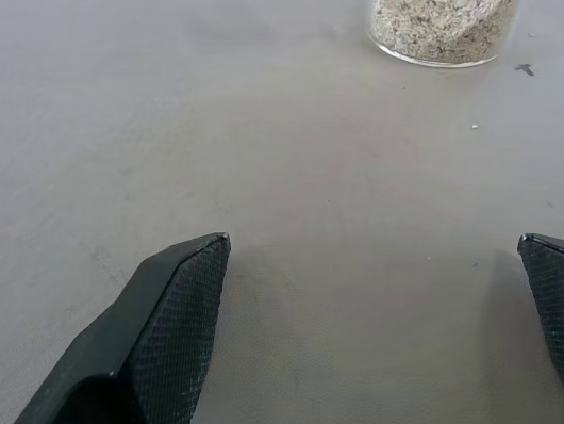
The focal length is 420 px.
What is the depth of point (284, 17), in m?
0.204
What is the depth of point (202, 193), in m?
0.124
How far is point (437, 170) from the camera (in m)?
0.135
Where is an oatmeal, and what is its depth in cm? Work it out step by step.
Location: (446, 10)
Edge pixels: (374, 12), (512, 12)
Size in the image = 512 - 374 = 138 px
Real size ≈ 5.9 cm
Distance from the camera = focal length · real size / size in the image = 420 · 5.9 / 138 = 18.0 cm
